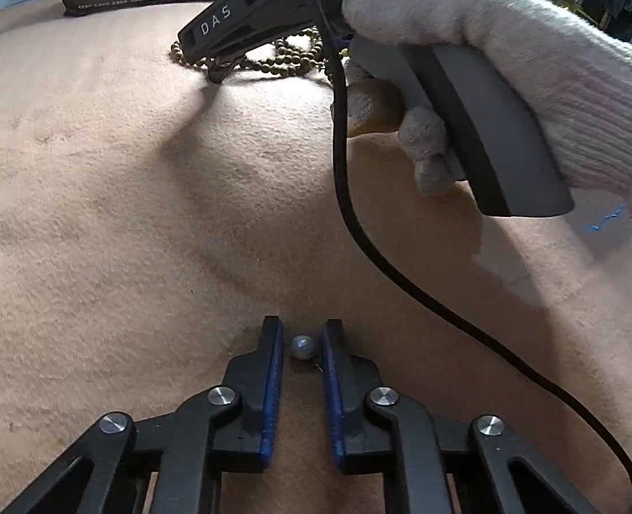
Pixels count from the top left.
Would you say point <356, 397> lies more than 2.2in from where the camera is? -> Yes.
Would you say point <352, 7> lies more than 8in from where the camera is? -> No.
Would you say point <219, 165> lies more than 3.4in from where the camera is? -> Yes.
